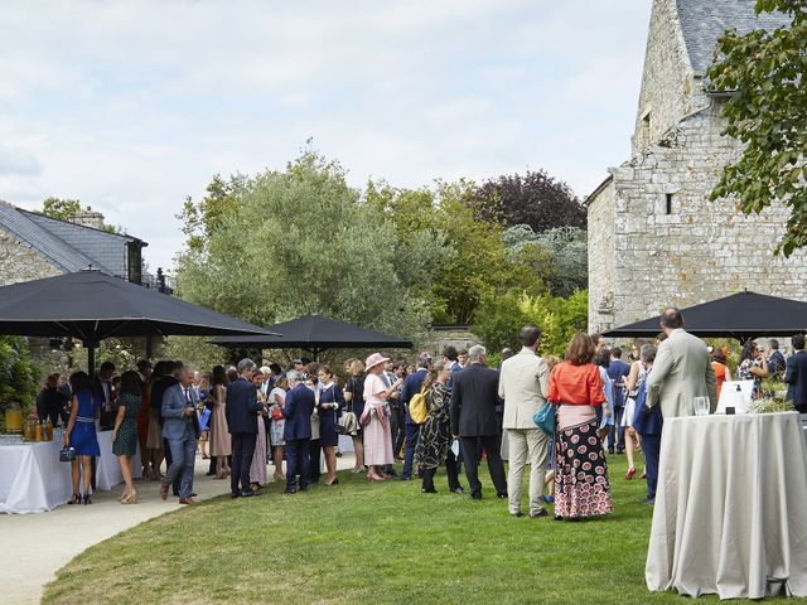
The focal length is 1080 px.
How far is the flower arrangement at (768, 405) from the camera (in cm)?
754.3
